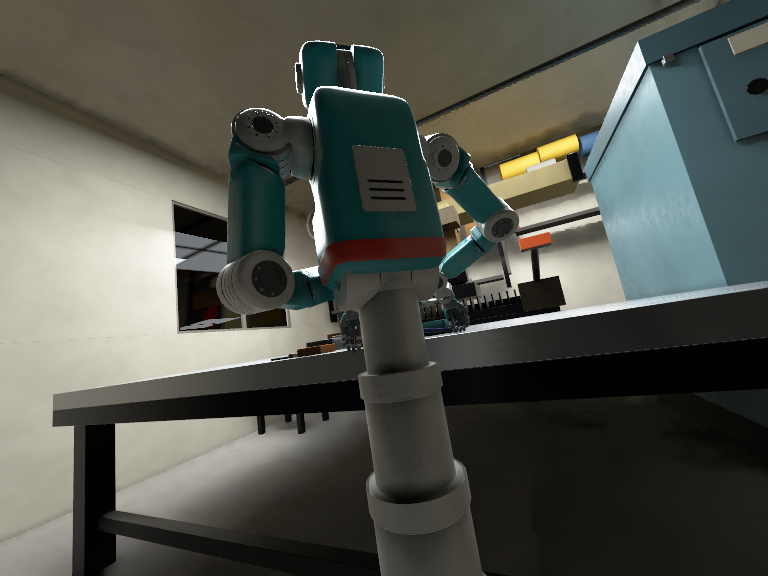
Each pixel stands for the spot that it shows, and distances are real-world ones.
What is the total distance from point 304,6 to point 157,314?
2.964m

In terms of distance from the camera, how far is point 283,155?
17.34 inches

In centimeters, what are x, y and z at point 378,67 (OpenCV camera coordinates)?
(-1.0, -40.2, 54.0)

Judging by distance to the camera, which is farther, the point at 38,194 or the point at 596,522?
the point at 38,194

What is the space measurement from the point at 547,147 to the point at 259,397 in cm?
471.3

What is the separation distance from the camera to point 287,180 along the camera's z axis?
4188 mm

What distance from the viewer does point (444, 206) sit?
10.715 feet

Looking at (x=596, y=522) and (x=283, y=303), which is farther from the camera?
(x=596, y=522)

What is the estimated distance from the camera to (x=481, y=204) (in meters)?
0.618

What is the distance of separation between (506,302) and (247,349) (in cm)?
316.7

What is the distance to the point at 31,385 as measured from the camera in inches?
82.98

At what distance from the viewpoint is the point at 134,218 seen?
293.0 centimetres

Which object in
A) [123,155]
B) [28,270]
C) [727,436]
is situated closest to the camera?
[727,436]

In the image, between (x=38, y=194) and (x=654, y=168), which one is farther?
(x=38, y=194)

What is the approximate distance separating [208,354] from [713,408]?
13.942 ft

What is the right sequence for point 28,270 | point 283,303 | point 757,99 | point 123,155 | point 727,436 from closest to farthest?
1. point 283,303
2. point 757,99
3. point 727,436
4. point 28,270
5. point 123,155

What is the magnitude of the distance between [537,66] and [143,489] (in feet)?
16.934

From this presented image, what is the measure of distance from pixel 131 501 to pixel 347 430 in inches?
67.93

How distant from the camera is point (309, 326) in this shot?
496.8 centimetres

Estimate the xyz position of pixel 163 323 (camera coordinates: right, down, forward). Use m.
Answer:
(-2.209, 0.356, 2.965)

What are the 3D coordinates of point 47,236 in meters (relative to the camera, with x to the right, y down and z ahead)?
(-2.665, -0.408, 2.344)

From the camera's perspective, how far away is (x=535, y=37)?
272.3cm

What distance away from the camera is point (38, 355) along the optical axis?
2.168 metres
